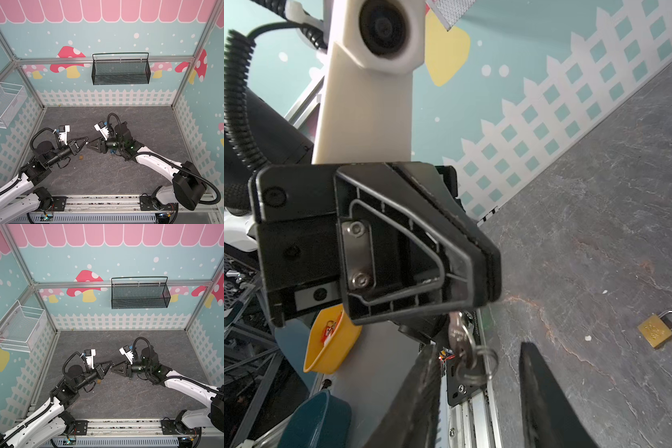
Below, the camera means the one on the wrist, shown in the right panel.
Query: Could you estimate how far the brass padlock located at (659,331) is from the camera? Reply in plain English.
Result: It's roughly 28.3 cm from the lens.
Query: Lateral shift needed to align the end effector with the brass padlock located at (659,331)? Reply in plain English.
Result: Something like 19.0 cm to the right.
